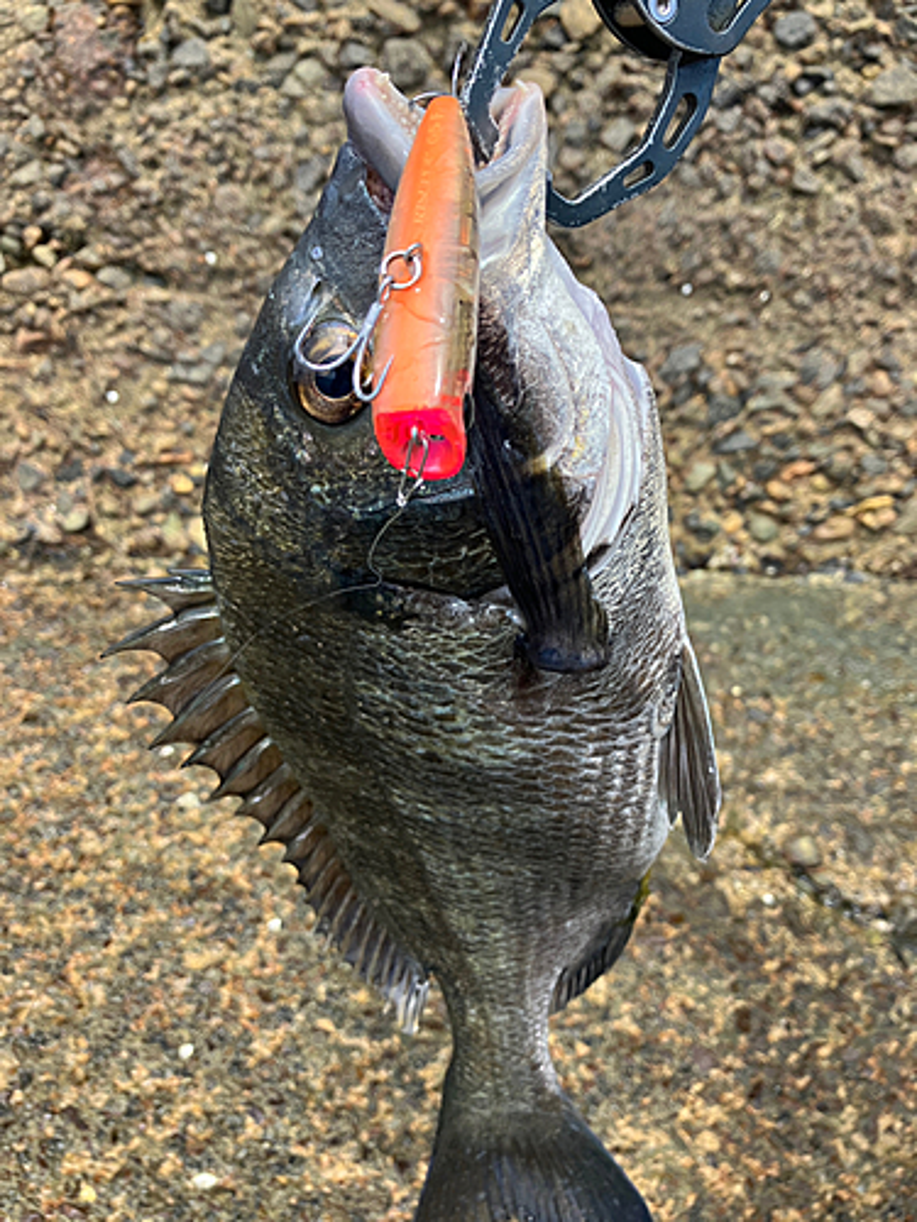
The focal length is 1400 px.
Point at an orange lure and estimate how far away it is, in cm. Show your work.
Location: (431, 299)
Edges: (416, 470), (446, 98)
Apparent size = √((446 − 416)² + (470 − 98)²) = 373 px
Real size ≈ 8.8 cm
Distance = focal length × real size / apparent size = 1400 × 8.8 / 373 = 33.0 cm
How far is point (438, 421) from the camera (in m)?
0.326
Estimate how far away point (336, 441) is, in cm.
41.6
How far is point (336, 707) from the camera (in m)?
0.478
